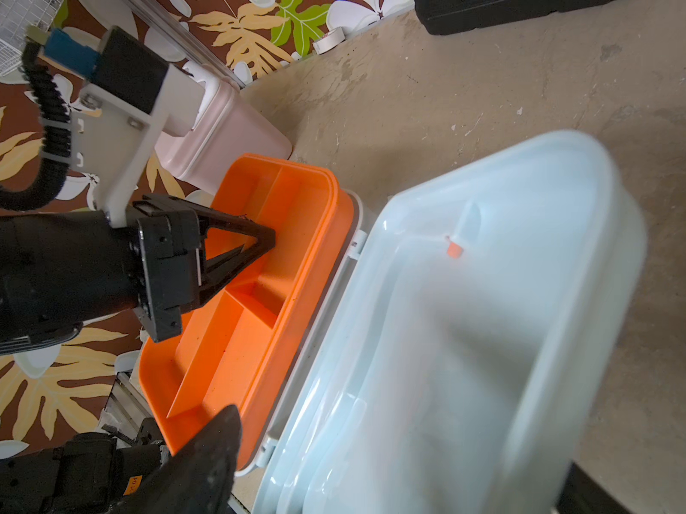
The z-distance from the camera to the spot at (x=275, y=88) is 0.667 m.
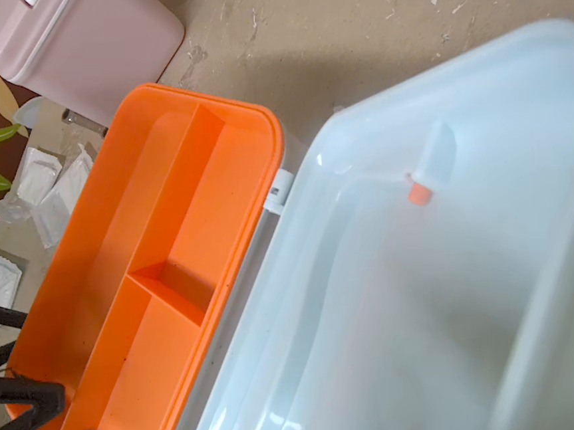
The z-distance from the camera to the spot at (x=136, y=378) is 0.276 m.
